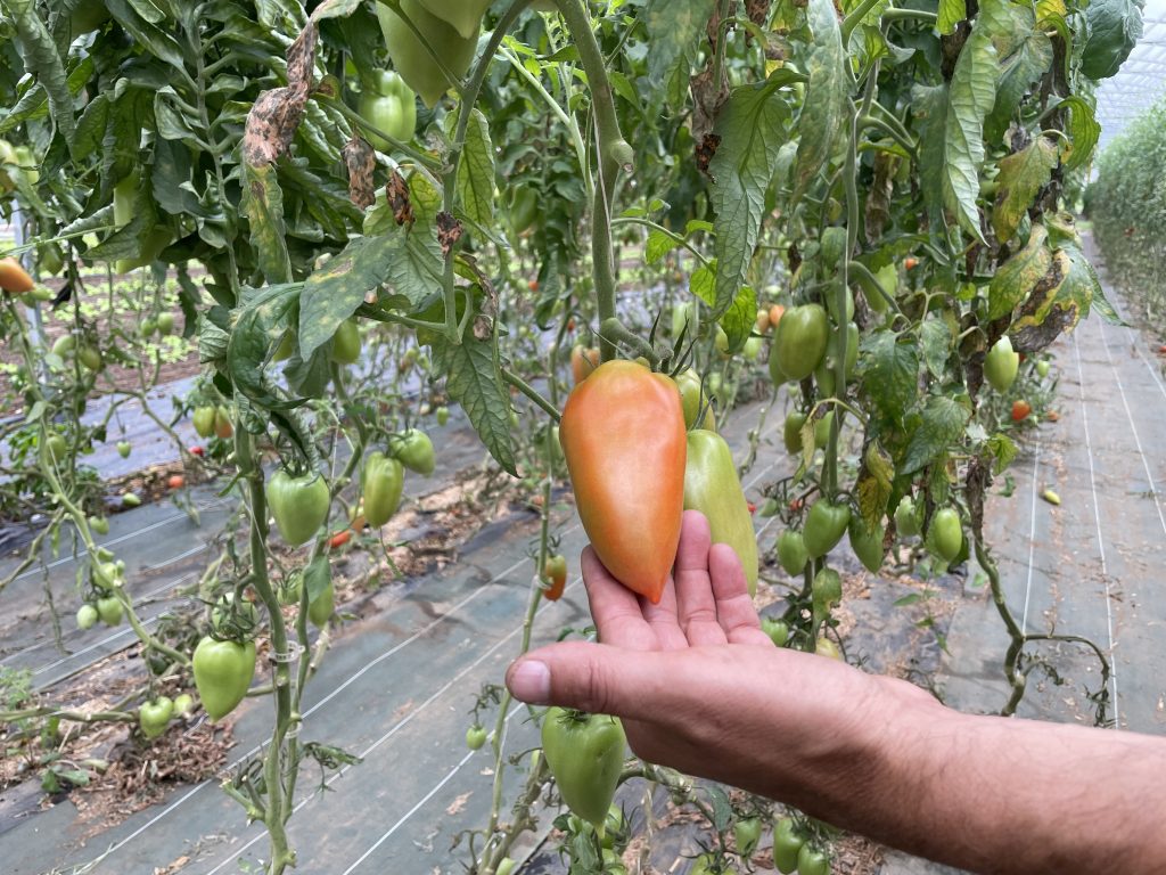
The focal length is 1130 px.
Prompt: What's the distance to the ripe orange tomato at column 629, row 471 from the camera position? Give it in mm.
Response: The depth of the ripe orange tomato at column 629, row 471 is 656 millimetres.

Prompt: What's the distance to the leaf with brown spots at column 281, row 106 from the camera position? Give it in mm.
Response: The depth of the leaf with brown spots at column 281, row 106 is 578 millimetres.

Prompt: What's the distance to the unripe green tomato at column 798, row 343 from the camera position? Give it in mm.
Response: The depth of the unripe green tomato at column 798, row 343 is 1073 millimetres.

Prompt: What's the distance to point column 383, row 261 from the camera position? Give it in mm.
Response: The depth of point column 383, row 261 is 612 millimetres.

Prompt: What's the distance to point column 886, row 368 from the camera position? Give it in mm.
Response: The depth of point column 886, row 368 is 995 millimetres.

